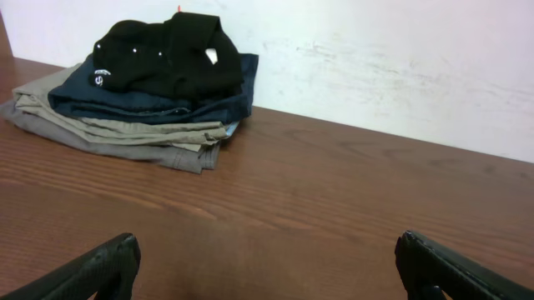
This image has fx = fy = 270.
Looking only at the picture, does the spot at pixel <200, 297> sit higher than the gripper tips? no
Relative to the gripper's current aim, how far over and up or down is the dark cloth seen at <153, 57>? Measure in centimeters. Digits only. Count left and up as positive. 17.3, 2.1
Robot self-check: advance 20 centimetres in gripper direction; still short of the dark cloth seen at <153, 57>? yes
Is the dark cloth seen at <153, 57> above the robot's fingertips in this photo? yes
